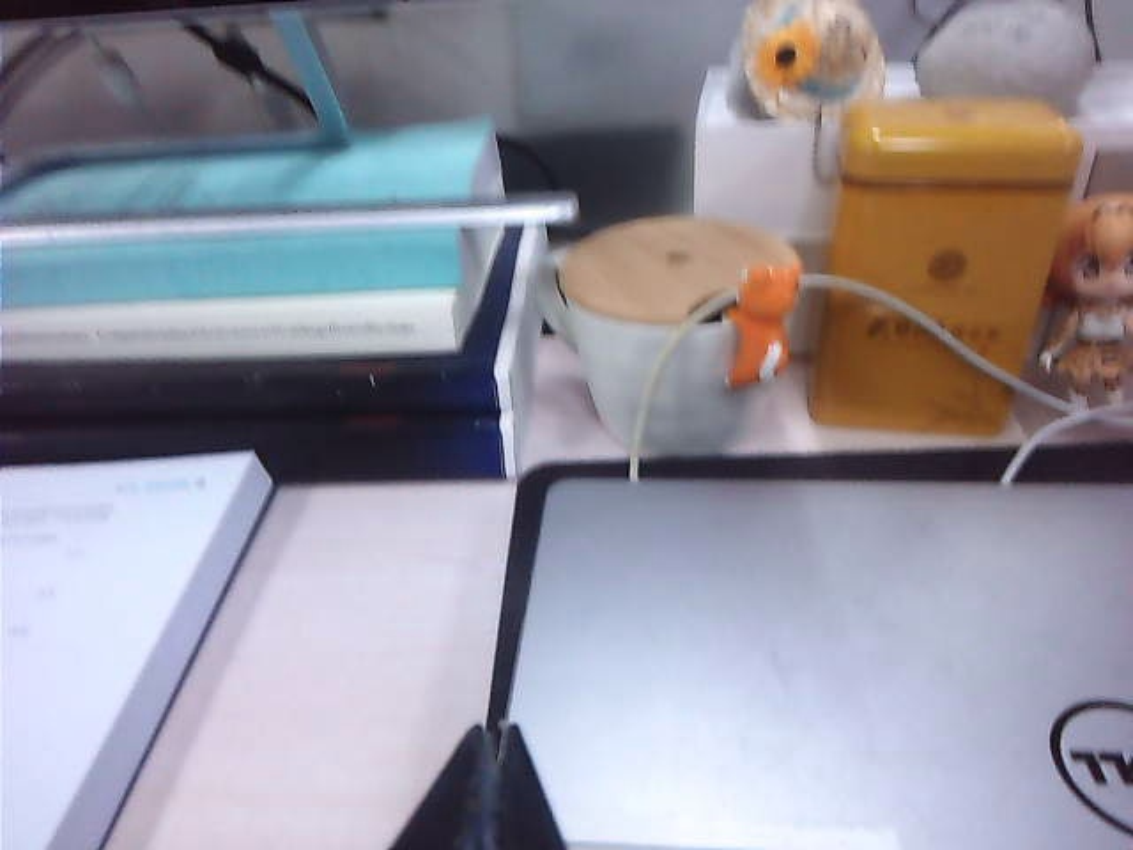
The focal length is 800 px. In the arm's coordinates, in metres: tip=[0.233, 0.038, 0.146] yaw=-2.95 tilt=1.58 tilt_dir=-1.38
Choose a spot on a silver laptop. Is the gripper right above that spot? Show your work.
Silver laptop: at (816, 656)
Spot straight below the gripper: below the picture
Gap right in the picture ≈ 0.069 m
Gap up in the picture ≈ 0.103 m
Picture right, in the arm's axes = (cos(yaw), sin(yaw)) = (cos(-2.95), sin(-2.95)) = (-0.982, -0.190)
Picture up, in the arm's axes = (-sin(yaw), cos(yaw)) = (0.190, -0.982)
Move = gap right × picture right + gap up × picture up = 0.069 × (-0.982, -0.190) + 0.103 × (0.190, -0.982) = (-0.048, -0.114) m
Goal = tip + move = (0.233, 0.038) + (-0.048, -0.114) = (0.185, -0.076) m
Distance to move = √((-0.048)² + (-0.114)²) = 0.124 m
Lined up (within 0.02 m)? 0.124 ≥ 0.02, so no
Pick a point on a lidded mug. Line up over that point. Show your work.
Lidded mug: at (675, 346)
Spot straight below the gripper: below the picture
Gap right in the picture ≈ 0.038 m
Gap up in the picture ≈ 0.218 m
Picture right, in the arm's axes = (cos(yaw), sin(yaw)) = (cos(-2.95), sin(-2.95)) = (-0.982, -0.190)
Picture up, in the arm's axes = (-sin(yaw), cos(yaw)) = (0.190, -0.982)
Move = gap right × picture right + gap up × picture up = 0.038 × (-0.982, -0.190) + 0.218 × (0.190, -0.982) = (0.004, -0.221) m
Goal = tip + move = (0.233, 0.038) + (0.004, -0.221) = (0.237, -0.183) m
Distance to move = √(0.004² + (-0.221)²) = 0.221 m
Lined up before moving (within 0.02 m)? 0.221 ≥ 0.02, so no
